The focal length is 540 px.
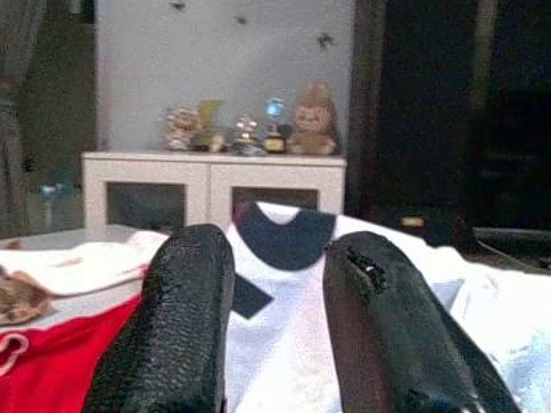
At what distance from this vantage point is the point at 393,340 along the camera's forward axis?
0.067 meters

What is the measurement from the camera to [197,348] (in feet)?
0.205

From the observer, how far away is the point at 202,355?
62 millimetres

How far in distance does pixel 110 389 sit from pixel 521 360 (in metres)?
0.249

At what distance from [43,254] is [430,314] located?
95.6cm

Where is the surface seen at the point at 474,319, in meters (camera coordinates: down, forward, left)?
(0.056, 0.272, -0.098)

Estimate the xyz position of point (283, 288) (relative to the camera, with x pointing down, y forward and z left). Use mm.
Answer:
(51, 334, -4)

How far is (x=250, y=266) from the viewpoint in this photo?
34.3 cm

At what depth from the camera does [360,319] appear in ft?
0.247

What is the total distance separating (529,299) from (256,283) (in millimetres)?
152

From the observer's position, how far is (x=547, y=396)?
26.1cm

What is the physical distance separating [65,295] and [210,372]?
2.597ft

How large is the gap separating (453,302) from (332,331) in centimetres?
20.1

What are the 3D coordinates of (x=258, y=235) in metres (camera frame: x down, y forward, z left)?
(0.019, 0.346, 0.012)

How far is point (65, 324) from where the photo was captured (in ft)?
1.963

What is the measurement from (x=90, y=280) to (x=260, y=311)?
0.583 meters

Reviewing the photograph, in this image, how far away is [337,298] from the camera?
8.8 centimetres

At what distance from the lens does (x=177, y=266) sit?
0.253ft
